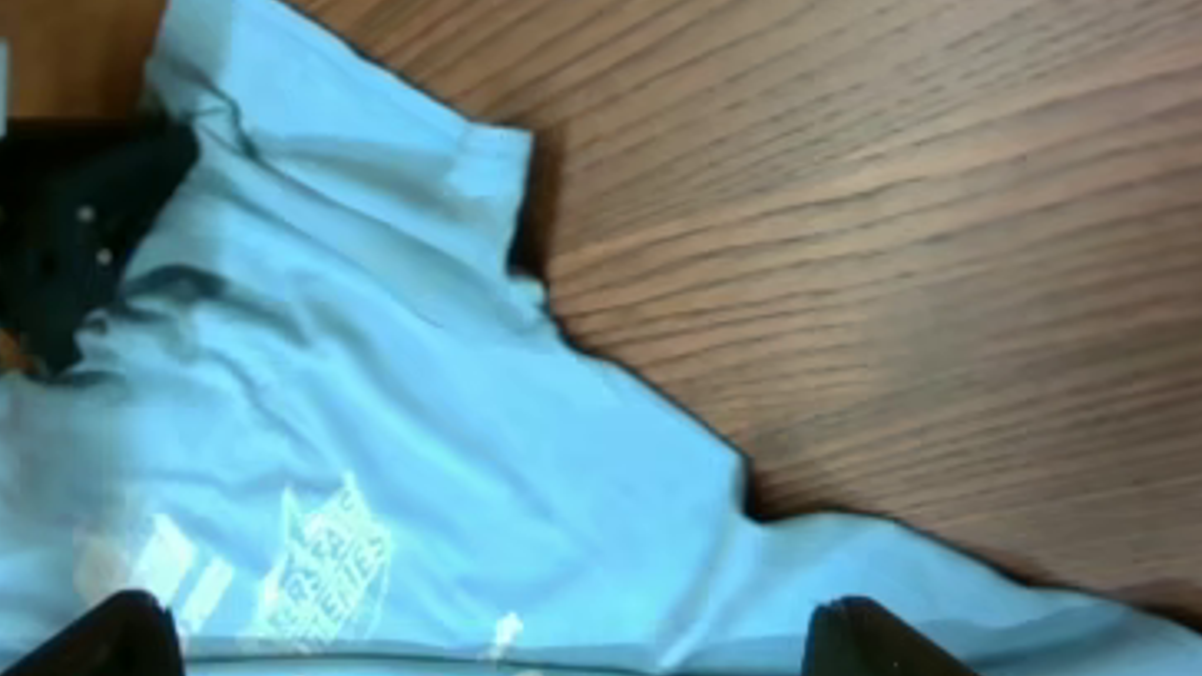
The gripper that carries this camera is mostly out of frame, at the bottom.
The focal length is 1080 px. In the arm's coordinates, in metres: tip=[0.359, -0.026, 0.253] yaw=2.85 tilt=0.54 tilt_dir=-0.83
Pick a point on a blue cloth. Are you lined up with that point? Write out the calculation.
Blue cloth: pixel (435, 531)
Where the gripper would land: (887, 253)
Offset right in the picture ≈ -0.159 m
Offset up in the picture ≈ -0.123 m
Picture right, in the arm's axes = (cos(yaw), sin(yaw)) = (cos(2.85), sin(2.85)) = (-0.958, 0.287)
Picture up, in the arm's axes = (-sin(yaw), cos(yaw)) = (-0.287, -0.958)
Move = offset right × picture right + offset up × picture up = -0.159 × (-0.958, 0.287) + (-0.123) × (-0.287, -0.958) = (0.188, 0.072) m
Target = tip + move = (0.359, -0.026) + (0.188, 0.072) = (0.547, 0.046) m
Distance to move = √(0.188² + 0.072²) = 0.201 m
Lined up (within 0.02 m)? 0.201 ≥ 0.02, so no
